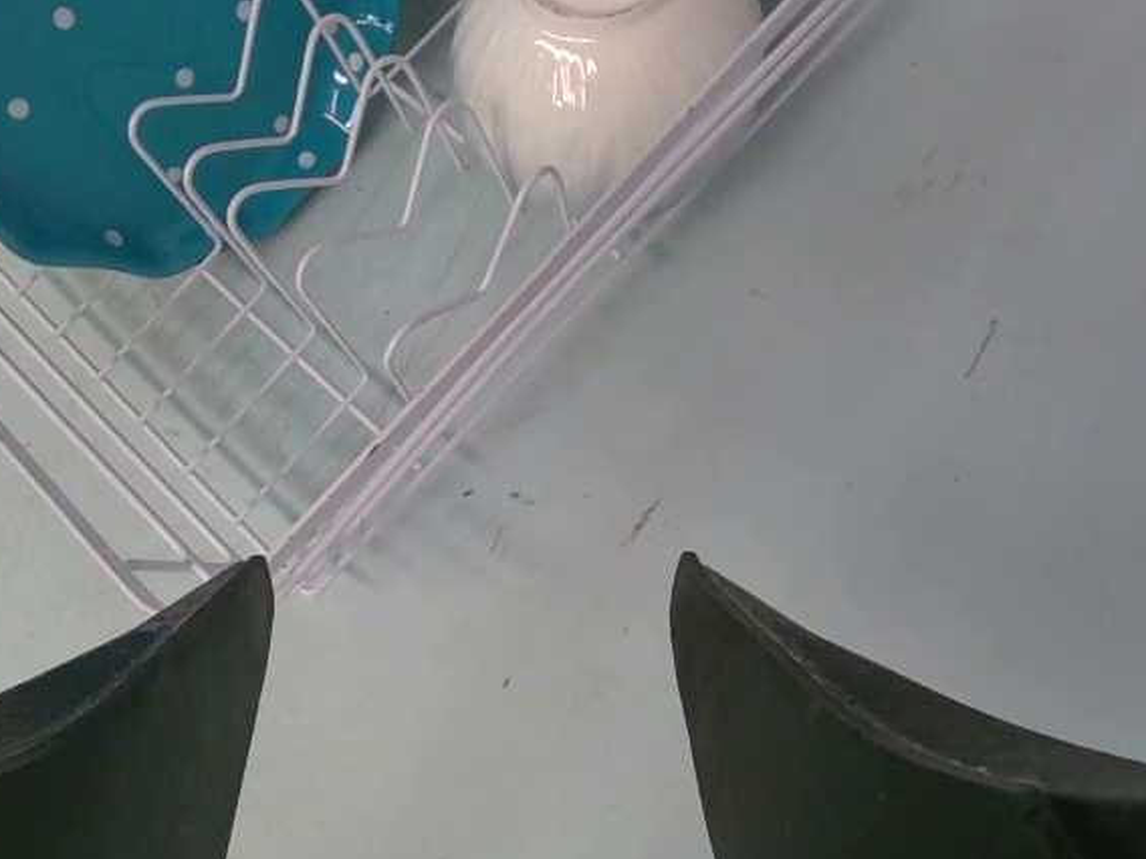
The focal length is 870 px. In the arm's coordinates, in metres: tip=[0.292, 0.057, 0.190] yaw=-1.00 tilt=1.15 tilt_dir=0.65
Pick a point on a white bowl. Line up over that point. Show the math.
White bowl: at (580, 69)
Spot straight below the gripper: (551, 649)
Gap right in the image ≈ 0.019 m
Gap up in the image ≈ 0.181 m
Image right, in the arm's axes = (cos(yaw), sin(yaw)) = (cos(-1.00), sin(-1.00)) = (0.540, -0.841)
Image up, in the arm's axes = (-sin(yaw), cos(yaw)) = (0.841, 0.540)
Move = gap right × image right + gap up × image up = 0.019 × (0.540, -0.841) + 0.181 × (0.841, 0.540) = (0.162, 0.082) m
Target = tip + move = (0.292, 0.057) + (0.162, 0.082) = (0.454, 0.139) m
Distance to move = √(0.162² + 0.082²) = 0.182 m
Lined up before the move (within 0.02 m)? 0.182 ≥ 0.02, so no
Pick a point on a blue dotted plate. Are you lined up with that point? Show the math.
Blue dotted plate: at (9, 79)
Spot straight below the gripper: (551, 649)
Gap right in the image ≈ -0.164 m
Gap up in the image ≈ 0.174 m
Image right, in the arm's axes = (cos(yaw), sin(yaw)) = (cos(-1.00), sin(-1.00)) = (0.540, -0.841)
Image up, in the arm's axes = (-sin(yaw), cos(yaw)) = (0.841, 0.540)
Move = gap right × image right + gap up × image up = -0.164 × (0.540, -0.841) + 0.174 × (0.841, 0.540) = (0.058, 0.232) m
Target = tip + move = (0.292, 0.057) + (0.058, 0.232) = (0.350, 0.289) m
Distance to move = √(0.058² + 0.232²) = 0.239 m
Lined up (within 0.02 m)? 0.239 ≥ 0.02, so no
